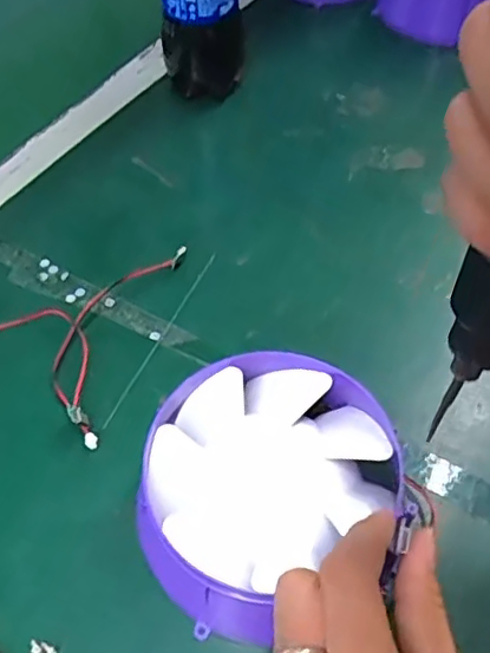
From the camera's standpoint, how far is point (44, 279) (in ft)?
1.396

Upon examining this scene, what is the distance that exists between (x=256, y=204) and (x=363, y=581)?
0.291m

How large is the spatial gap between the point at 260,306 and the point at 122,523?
153 mm

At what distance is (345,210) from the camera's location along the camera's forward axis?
1.518 feet

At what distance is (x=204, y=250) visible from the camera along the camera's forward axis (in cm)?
43.6

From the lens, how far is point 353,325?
0.404 metres

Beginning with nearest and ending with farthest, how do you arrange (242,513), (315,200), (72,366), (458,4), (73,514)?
1. (242,513)
2. (73,514)
3. (72,366)
4. (315,200)
5. (458,4)

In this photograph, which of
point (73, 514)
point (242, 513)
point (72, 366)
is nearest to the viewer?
point (242, 513)

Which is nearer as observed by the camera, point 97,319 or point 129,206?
point 97,319

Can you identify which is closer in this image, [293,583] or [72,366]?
[293,583]

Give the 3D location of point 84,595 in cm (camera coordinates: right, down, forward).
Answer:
(-7.4, 12.3, 31.4)

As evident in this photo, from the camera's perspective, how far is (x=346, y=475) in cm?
31.5

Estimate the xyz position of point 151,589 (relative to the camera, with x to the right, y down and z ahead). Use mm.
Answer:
(-43, 121, 315)

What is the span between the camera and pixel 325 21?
1.995ft

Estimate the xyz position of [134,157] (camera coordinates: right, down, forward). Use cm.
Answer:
(-8.0, -12.2, 48.9)

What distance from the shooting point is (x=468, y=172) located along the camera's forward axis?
17.6 centimetres

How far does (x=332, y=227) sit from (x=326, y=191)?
0.122 feet

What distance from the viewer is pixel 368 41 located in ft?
1.877

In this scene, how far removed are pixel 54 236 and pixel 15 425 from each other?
0.140 m

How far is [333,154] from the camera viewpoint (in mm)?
500

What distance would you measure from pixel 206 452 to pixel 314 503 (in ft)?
0.176

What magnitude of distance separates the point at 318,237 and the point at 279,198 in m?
0.045

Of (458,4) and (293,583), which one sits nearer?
(293,583)
